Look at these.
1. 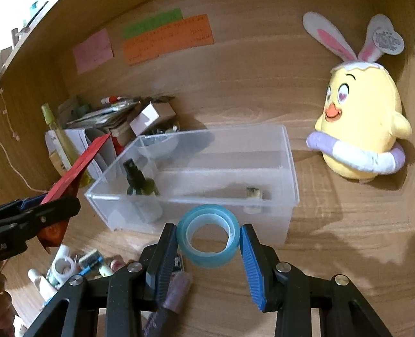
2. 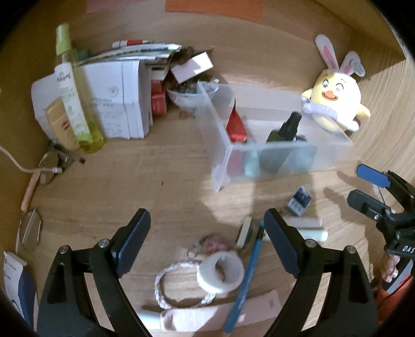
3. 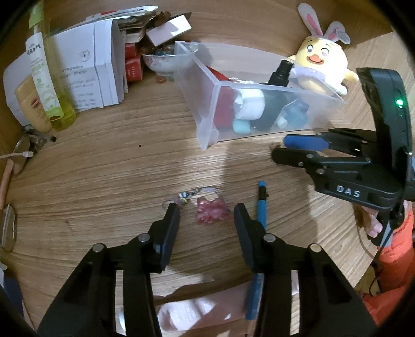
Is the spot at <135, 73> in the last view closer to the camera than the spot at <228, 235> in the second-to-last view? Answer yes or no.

No

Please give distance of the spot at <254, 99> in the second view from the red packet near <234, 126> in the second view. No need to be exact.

13 centimeters

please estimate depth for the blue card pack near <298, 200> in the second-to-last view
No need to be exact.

19 centimeters

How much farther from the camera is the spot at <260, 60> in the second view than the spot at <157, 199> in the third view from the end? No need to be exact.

11 centimeters

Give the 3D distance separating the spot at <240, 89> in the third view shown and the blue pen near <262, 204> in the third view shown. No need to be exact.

10 centimeters

